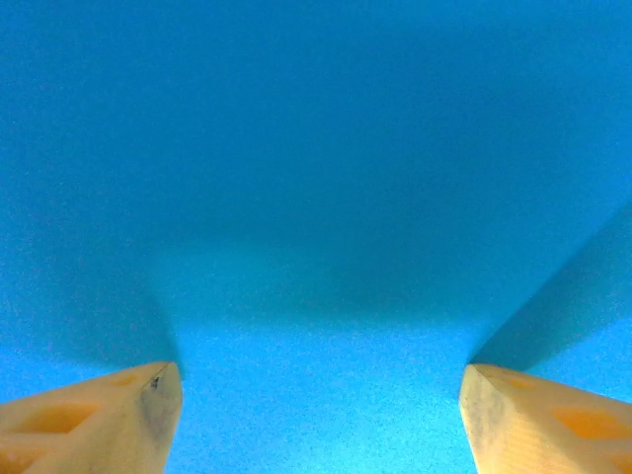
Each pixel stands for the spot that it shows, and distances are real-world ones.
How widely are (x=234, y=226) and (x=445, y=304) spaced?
0.05 meters

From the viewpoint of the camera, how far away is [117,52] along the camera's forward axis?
0.06m

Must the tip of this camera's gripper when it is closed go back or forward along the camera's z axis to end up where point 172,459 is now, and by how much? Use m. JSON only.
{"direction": "forward", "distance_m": 0.019}

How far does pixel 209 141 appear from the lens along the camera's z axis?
70 mm

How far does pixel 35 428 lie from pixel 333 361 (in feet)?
0.19

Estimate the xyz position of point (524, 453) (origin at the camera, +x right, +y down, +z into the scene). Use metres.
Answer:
(0.037, 0.038, 0.067)

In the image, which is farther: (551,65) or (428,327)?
(428,327)

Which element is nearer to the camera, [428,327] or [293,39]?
[293,39]

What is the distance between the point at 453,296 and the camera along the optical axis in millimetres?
82

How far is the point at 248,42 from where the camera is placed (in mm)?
63

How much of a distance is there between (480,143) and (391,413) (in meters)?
0.07

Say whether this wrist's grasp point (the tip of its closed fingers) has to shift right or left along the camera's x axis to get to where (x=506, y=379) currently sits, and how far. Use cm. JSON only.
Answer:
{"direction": "right", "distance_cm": 3.8}

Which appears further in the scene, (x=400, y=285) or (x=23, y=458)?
(x=400, y=285)

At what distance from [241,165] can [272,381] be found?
5.5cm

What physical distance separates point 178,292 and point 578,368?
92 millimetres

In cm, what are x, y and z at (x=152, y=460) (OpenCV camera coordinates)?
(-3.4, 4.6, 8.0)

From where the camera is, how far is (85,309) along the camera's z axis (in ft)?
0.30

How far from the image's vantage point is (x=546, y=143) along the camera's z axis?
6.6cm

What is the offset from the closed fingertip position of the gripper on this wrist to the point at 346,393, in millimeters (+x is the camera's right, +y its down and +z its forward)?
(6, 9, 1)

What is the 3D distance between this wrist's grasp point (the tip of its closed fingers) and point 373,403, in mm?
18

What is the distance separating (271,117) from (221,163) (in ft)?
0.04

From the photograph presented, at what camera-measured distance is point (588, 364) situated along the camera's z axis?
3.43 inches

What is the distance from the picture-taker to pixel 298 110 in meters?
0.07

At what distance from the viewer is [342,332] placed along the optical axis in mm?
88

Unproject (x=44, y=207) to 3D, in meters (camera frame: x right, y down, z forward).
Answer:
(-0.056, -0.006, 0.079)
